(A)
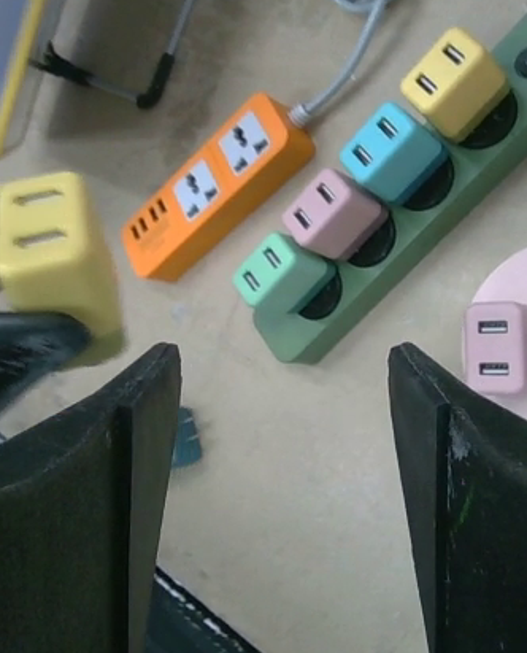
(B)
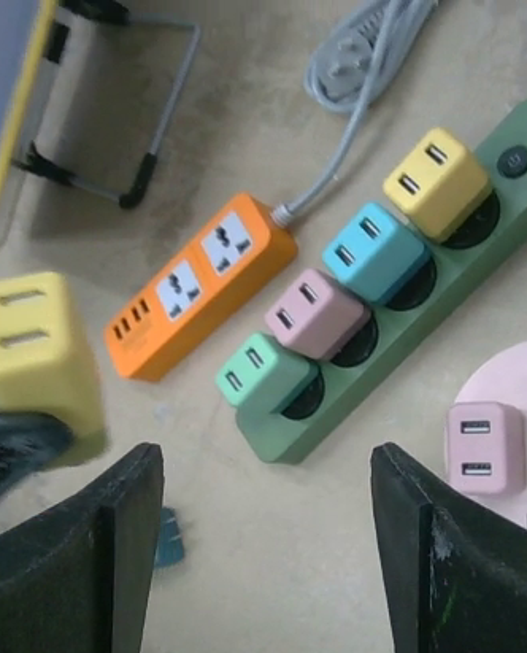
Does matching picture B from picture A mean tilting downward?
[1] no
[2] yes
[1] no
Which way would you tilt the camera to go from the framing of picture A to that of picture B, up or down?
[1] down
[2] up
[2] up
